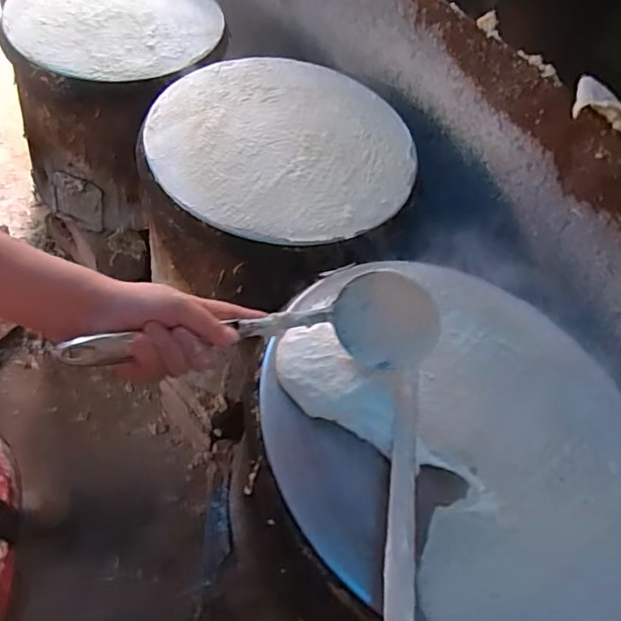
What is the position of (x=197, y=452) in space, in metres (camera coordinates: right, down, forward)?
(-0.286, 0.335, 1.366)

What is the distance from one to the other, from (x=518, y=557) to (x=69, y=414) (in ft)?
3.693

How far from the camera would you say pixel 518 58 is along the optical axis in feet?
2.395

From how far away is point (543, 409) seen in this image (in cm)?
62.4

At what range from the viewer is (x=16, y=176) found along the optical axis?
1.766 metres

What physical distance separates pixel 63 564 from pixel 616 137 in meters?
1.251

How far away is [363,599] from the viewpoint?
1.611ft

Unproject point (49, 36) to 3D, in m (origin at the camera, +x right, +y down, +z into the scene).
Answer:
(-0.430, -0.452, 0.782)

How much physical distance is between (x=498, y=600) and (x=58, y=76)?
82.7 centimetres

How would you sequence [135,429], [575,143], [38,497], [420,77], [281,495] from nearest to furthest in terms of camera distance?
[281,495] < [575,143] < [420,77] < [38,497] < [135,429]

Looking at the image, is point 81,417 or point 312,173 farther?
point 81,417

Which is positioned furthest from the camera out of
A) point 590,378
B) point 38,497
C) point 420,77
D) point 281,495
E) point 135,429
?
point 135,429

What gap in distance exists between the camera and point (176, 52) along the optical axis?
0.817 metres

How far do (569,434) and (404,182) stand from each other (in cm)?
33.5

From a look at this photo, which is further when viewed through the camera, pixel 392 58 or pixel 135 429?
pixel 135 429

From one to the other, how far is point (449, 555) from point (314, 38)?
2.866ft

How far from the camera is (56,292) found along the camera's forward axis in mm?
393

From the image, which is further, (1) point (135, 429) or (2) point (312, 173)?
(1) point (135, 429)

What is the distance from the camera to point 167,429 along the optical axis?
139.1cm

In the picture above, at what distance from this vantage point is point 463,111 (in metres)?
0.844

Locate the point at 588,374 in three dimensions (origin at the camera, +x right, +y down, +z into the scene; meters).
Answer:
(0.280, 0.058, 0.660)

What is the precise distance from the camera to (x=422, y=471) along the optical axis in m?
0.549

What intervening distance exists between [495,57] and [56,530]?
1248 millimetres
